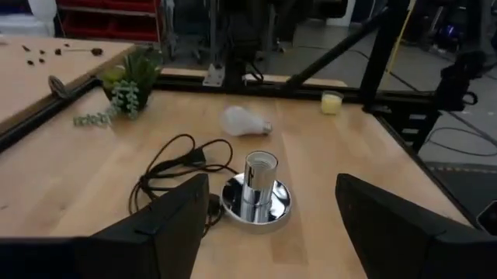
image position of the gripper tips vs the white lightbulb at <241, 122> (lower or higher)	lower
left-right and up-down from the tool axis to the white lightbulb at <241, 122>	2.9 cm to the left, then 7.5 cm down
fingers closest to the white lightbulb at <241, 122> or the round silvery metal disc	the round silvery metal disc
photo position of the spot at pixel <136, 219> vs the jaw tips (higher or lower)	lower
